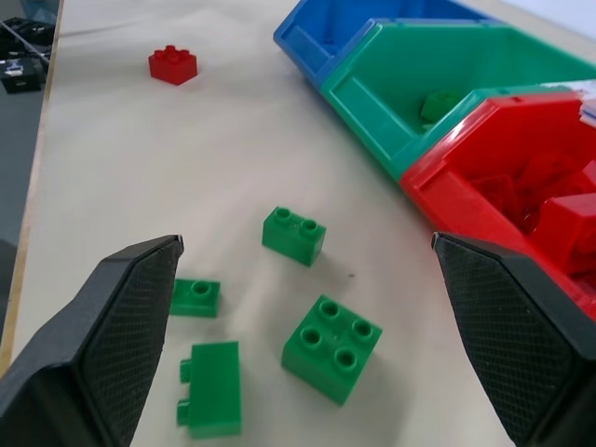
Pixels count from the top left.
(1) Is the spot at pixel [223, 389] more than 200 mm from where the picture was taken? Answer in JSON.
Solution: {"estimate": false}
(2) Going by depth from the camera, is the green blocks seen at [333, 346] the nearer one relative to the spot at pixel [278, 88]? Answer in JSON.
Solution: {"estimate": true}
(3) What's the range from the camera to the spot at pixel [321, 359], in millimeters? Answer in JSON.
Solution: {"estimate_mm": 147}
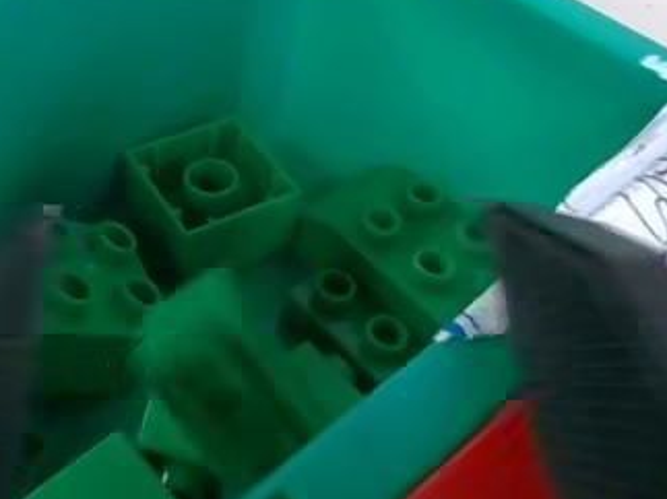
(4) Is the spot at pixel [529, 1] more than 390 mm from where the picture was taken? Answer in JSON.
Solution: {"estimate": false}
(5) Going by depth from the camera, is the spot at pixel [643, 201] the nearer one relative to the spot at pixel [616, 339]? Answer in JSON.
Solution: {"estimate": false}
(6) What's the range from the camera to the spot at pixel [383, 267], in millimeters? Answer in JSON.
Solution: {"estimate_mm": 188}
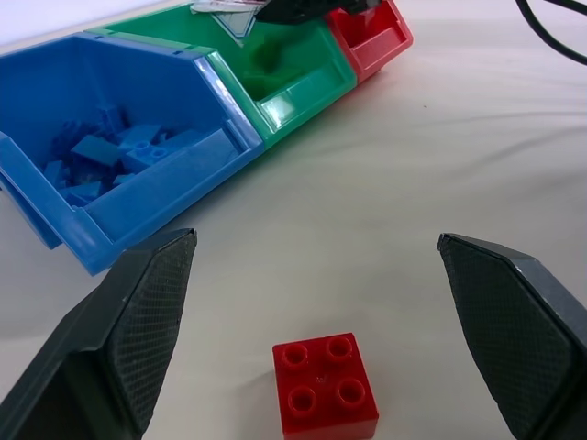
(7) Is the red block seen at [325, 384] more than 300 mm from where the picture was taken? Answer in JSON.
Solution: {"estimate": false}
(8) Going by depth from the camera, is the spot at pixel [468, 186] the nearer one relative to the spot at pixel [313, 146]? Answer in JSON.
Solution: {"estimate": true}
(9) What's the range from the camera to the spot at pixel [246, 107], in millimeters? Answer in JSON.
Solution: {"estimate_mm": 227}
